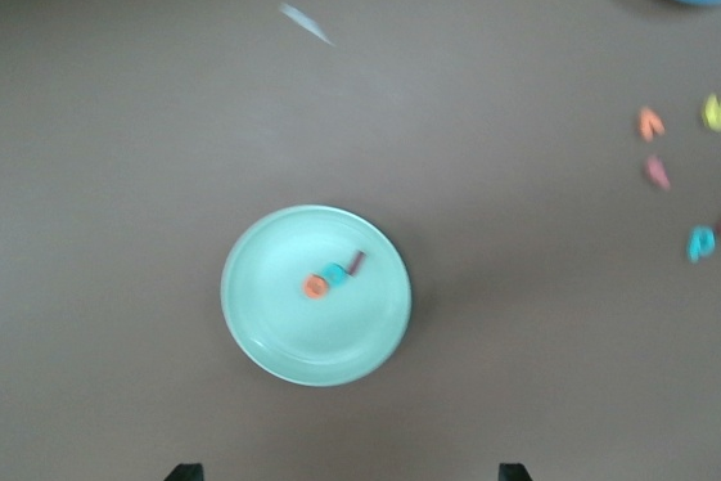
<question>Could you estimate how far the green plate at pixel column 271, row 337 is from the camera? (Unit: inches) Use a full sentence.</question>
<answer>Along the camera's viewing axis, the green plate at pixel column 271, row 337 is 21.7 inches out.</answer>
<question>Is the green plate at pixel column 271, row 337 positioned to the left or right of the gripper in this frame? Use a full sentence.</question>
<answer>To bring the tool in line with the green plate at pixel column 271, row 337, nudge it left.</answer>
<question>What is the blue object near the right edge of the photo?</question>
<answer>It looks like a blue letter P.</answer>
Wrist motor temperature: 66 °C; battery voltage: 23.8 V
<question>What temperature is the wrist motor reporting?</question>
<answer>The wrist motor is reporting 66 °C.</answer>
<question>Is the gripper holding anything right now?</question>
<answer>No, nothing.</answer>
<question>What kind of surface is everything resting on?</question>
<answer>Everything is resting on a plain, smooth grey-brown surface.</answer>
